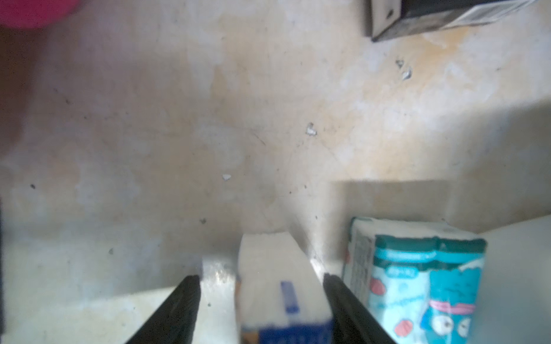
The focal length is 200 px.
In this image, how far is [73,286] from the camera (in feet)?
0.29

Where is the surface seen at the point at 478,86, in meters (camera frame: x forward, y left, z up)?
(0.110, -0.106, 0.042)

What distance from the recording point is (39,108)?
76 mm

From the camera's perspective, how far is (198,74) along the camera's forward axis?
8.5 cm

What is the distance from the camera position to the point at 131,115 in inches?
3.27

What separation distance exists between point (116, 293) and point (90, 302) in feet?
0.04

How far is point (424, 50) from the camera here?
10.2 cm

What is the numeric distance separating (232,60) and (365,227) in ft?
0.31

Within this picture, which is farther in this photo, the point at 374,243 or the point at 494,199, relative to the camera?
the point at 494,199

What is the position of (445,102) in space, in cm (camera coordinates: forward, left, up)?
(10.8, -8.8, 3.4)

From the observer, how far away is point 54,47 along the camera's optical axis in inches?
2.93

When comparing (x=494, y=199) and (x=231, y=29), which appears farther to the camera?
(x=494, y=199)

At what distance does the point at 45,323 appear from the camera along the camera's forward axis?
0.09 metres

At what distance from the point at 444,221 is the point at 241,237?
11.7 cm

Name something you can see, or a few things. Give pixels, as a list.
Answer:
- white-and-blue plastic-wrapped pocket tissue packet (276, 271)

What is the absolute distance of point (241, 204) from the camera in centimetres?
9.8

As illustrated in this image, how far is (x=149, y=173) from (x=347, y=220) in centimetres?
10.2
